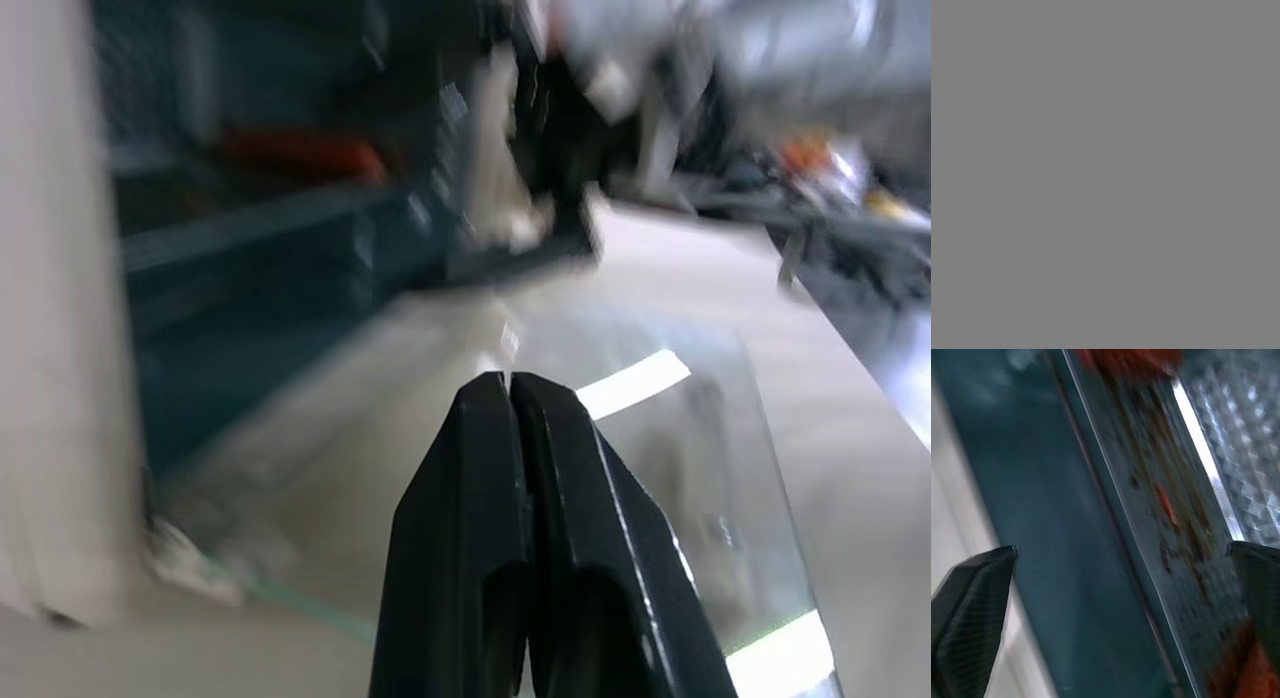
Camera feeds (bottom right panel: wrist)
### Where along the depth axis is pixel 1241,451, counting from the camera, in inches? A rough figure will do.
12

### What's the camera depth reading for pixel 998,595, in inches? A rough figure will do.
3

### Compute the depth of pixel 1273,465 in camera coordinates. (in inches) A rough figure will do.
11

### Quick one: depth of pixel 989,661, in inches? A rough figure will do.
3

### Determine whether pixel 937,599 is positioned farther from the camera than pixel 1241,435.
no

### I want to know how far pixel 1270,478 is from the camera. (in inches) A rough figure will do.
11

